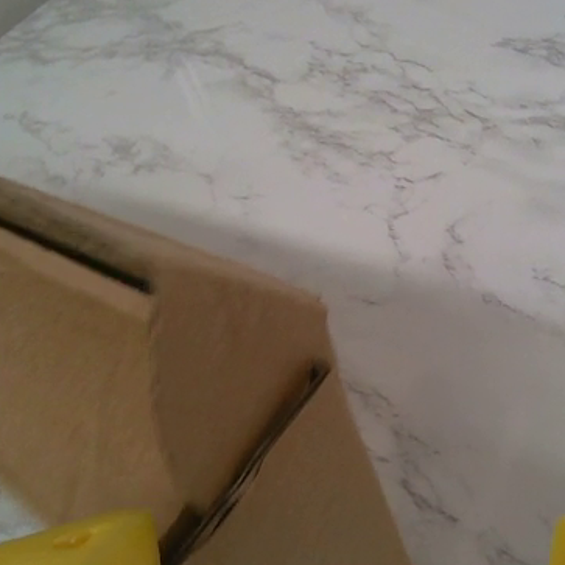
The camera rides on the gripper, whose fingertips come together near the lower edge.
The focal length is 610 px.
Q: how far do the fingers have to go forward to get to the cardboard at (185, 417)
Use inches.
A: 0.3 in.
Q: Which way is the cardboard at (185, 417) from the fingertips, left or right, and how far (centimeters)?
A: Left by 2.6 cm.
